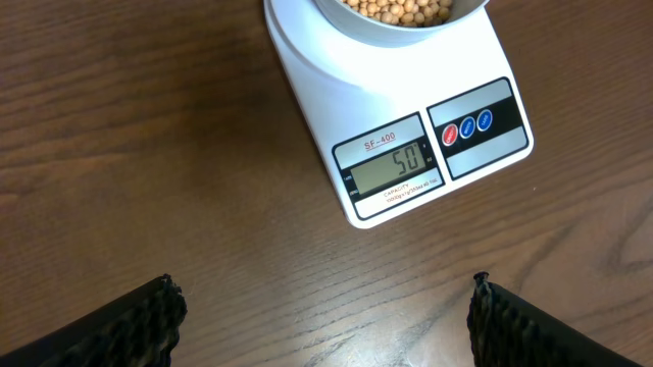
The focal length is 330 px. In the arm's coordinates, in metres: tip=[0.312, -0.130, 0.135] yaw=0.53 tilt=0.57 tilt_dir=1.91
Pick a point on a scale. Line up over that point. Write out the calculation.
Scale: pixel (413, 111)
Spot straight below the gripper: (303, 251)
Offset right in the picture: about 0.074 m
Offset up in the picture: about 0.097 m
Picture right, in the arm's axes = (cos(yaw), sin(yaw)) = (cos(0.53), sin(0.53)) = (0.863, 0.506)
Picture up, in the arm's axes = (-sin(yaw), cos(yaw)) = (-0.506, 0.863)
Move = offset right * picture right + offset up * picture up = 0.074 * (0.863, 0.506) + 0.097 * (-0.506, 0.863) = (0.015, 0.121) m
Goal = tip + move = (0.312, -0.130) + (0.015, 0.121) = (0.327, -0.009) m
Distance to move = sqrt(0.015^2 + 0.121^2) = 0.122 m
Lined up to begin with (within 0.02 m)? 0.122 >= 0.02, so no
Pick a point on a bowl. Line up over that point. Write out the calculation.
Bowl: pixel (382, 35)
Spot straight below the gripper: (303, 251)
Offset right in the picture: about 0.036 m
Offset up in the picture: about 0.119 m
Picture right, in the arm's axes = (cos(yaw), sin(yaw)) = (cos(0.53), sin(0.53)) = (0.863, 0.506)
Picture up, in the arm's axes = (-sin(yaw), cos(yaw)) = (-0.506, 0.863)
Move = offset right * picture right + offset up * picture up = 0.036 * (0.863, 0.506) + 0.119 * (-0.506, 0.863) = (-0.029, 0.121) m
Goal = tip + move = (0.312, -0.130) + (-0.029, 0.121) = (0.283, -0.009) m
Distance to move = sqrt((-0.029)^2 + 0.121^2) = 0.124 m
Lined up to begin with (within 0.02 m)? 0.124 >= 0.02, so no
